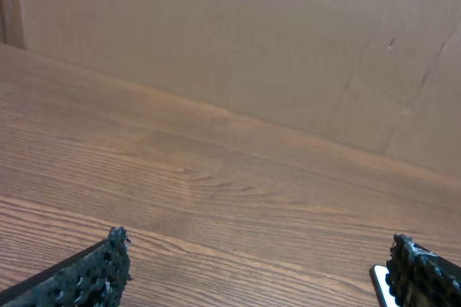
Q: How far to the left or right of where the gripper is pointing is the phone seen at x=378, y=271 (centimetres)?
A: Estimate: 13.7 centimetres right.
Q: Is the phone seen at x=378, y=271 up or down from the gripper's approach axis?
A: Move the gripper down.
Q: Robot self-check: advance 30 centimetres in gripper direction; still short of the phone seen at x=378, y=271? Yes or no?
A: No.
